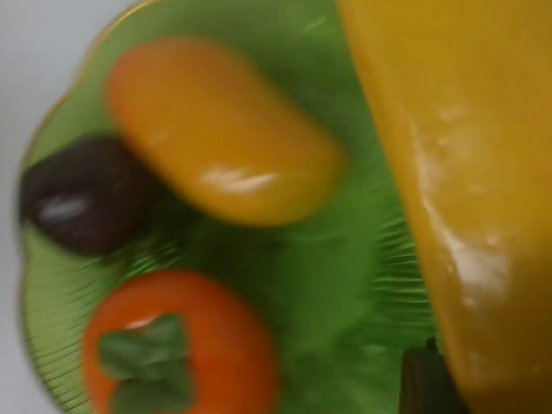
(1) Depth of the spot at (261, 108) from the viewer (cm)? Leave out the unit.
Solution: 29.2
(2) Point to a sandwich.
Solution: No sandwich visible.
